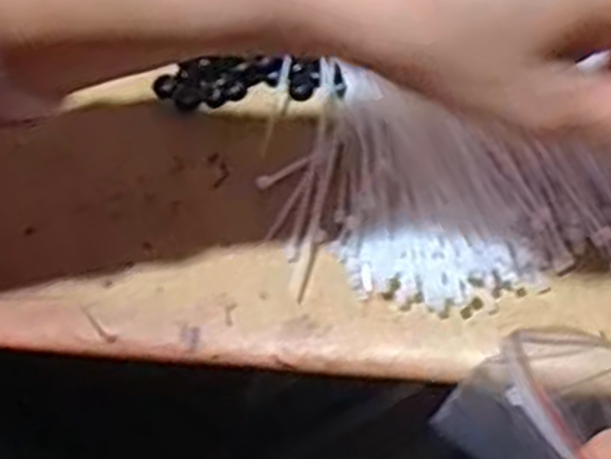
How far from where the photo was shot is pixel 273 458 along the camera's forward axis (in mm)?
893

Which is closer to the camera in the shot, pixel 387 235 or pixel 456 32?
pixel 456 32

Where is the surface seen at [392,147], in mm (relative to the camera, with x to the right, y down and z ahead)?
(33, -31, 355)

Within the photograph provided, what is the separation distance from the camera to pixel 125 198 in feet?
1.26

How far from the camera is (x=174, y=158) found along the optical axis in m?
0.39

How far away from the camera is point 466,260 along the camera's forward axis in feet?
1.08

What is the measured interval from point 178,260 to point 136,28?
130mm

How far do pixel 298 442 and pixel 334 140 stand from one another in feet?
1.88

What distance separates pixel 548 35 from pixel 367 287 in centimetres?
13.8

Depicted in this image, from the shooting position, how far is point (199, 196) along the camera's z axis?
1.237 feet

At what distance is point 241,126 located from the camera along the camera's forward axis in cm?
38.3

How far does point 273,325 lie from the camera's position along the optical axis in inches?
13.67

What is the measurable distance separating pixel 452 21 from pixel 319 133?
0.473ft

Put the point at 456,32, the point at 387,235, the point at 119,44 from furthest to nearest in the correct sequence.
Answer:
the point at 387,235
the point at 119,44
the point at 456,32

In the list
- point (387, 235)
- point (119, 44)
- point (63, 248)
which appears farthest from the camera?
point (63, 248)

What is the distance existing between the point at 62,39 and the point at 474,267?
151 millimetres

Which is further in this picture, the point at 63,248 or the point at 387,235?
the point at 63,248

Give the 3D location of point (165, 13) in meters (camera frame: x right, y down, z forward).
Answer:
(-0.034, -0.055, 0.249)

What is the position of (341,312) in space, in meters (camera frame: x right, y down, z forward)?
(0.014, 0.029, 0.344)

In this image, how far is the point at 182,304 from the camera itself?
357mm

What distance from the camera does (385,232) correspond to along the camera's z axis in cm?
34.5

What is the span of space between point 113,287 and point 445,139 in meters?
0.13

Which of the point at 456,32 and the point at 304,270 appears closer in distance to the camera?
the point at 456,32
